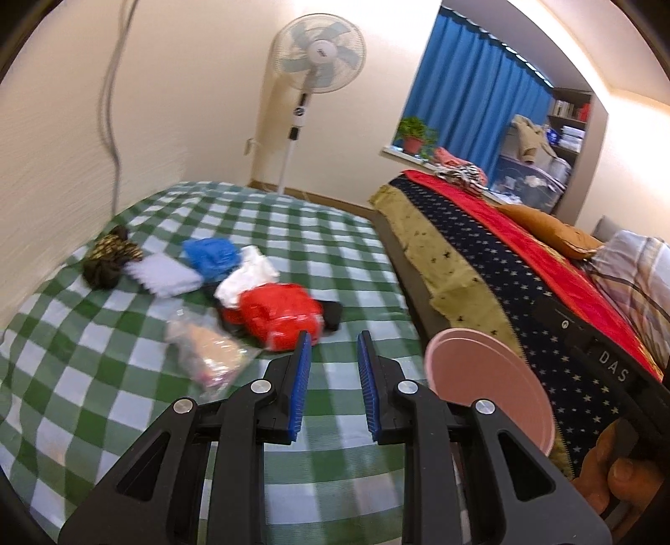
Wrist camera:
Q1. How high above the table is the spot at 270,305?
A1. about 3.2 centimeters

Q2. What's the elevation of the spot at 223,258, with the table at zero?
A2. about 3.0 centimeters

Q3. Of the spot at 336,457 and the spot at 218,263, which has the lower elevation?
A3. the spot at 336,457

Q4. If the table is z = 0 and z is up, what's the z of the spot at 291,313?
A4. about 2.8 centimeters

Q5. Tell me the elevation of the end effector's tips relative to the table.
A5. about 9.6 centimeters

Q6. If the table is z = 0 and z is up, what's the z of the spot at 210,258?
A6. about 2.8 centimeters

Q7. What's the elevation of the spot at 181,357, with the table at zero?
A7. about 0.0 centimeters

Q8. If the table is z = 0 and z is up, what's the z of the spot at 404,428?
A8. about 12.9 centimeters

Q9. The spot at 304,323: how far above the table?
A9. about 2.2 centimeters

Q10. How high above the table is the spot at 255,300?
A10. about 3.1 centimeters

